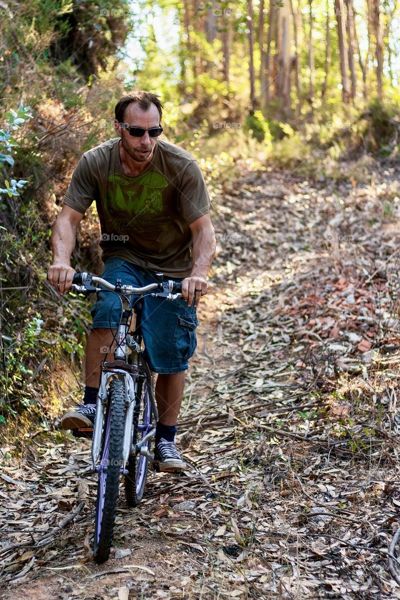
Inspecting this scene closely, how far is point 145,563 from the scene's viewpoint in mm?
3421

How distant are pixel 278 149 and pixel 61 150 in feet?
32.2

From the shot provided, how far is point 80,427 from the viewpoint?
3831 mm

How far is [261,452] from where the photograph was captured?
15.8 feet

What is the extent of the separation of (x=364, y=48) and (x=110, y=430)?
1219 inches

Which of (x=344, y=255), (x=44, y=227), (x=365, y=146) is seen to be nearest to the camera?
(x=44, y=227)

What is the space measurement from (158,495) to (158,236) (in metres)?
1.72

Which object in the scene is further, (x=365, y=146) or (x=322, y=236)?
(x=365, y=146)

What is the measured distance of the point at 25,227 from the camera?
580cm

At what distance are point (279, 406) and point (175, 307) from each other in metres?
1.81

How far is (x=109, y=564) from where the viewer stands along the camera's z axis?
3.40 m

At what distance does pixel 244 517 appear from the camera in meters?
3.98

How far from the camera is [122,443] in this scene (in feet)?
10.9

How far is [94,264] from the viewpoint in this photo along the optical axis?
6.87m

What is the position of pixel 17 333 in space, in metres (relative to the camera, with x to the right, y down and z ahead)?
(-1.45, 0.27, 5.25)

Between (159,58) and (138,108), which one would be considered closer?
(138,108)

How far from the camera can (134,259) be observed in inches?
169

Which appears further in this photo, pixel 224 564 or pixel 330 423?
pixel 330 423

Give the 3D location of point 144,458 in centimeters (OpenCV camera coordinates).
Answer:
(-35, 101, 420)

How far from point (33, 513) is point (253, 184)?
1017 centimetres

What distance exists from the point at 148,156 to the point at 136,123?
219mm

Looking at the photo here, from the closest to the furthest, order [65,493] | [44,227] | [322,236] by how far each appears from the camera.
1. [65,493]
2. [44,227]
3. [322,236]

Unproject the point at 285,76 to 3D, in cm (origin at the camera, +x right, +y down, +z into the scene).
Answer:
(258, -677, 2032)
